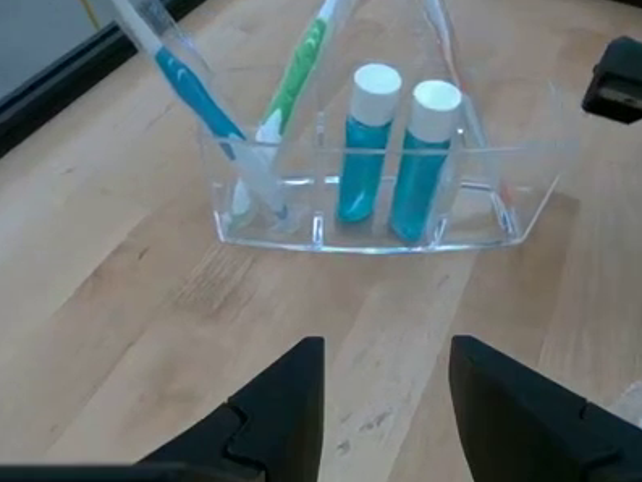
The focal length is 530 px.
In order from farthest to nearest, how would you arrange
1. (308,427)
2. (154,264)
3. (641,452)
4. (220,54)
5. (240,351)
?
(220,54)
(154,264)
(240,351)
(308,427)
(641,452)

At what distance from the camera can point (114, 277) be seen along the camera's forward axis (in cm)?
29.0

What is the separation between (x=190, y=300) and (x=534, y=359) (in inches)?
7.23

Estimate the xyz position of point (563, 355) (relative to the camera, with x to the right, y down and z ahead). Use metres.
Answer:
(0.126, 0.059, 0.265)

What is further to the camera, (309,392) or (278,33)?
(278,33)

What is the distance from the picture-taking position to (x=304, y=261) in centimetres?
30.0

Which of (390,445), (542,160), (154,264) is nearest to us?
(390,445)

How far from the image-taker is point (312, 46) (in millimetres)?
274

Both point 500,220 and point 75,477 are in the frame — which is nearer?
point 75,477

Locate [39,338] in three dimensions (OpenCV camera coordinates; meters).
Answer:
(-0.142, 0.050, 0.266)

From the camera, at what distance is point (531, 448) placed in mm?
69

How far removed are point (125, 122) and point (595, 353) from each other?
13.00 inches

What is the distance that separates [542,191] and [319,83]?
0.600 feet

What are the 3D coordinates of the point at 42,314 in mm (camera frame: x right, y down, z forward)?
(-145, 38, 274)

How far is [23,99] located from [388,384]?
0.990ft

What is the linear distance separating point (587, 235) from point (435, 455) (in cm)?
17.2

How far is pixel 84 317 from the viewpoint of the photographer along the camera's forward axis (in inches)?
10.78

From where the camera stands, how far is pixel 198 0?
1.534 feet

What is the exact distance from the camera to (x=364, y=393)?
251 mm

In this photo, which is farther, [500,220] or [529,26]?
[529,26]

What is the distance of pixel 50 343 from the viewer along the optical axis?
26.4 centimetres

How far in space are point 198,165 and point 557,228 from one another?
231 mm

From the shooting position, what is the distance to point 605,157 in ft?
1.18
